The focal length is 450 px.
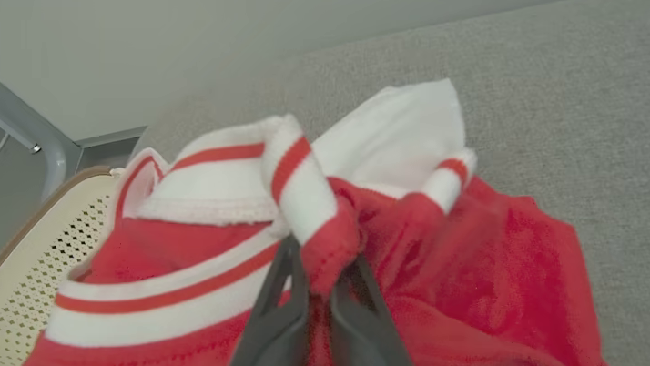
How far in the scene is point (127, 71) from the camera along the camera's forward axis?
0.667 m

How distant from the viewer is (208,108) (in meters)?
0.311

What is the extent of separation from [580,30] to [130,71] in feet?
1.977

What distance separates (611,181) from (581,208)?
0.019 m

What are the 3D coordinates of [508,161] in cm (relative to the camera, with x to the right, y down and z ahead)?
(8.7, -1.0, 21.0)

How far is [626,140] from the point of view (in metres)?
0.200

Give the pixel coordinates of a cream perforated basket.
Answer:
[24,287]

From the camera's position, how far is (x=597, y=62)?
0.230 m

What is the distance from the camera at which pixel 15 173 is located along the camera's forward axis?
2.997ft

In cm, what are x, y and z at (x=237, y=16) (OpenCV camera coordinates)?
(-11.1, -21.0, 58.3)

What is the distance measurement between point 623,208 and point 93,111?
0.781 metres

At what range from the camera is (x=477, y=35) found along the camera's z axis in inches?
10.70

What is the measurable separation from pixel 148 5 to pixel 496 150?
1.668ft

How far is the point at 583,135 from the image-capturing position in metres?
0.207

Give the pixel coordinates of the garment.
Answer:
(478, 313)

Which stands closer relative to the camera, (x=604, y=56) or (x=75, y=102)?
(x=604, y=56)

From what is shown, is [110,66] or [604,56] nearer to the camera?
[604,56]

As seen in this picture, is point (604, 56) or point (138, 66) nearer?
point (604, 56)

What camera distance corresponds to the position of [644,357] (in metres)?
0.153
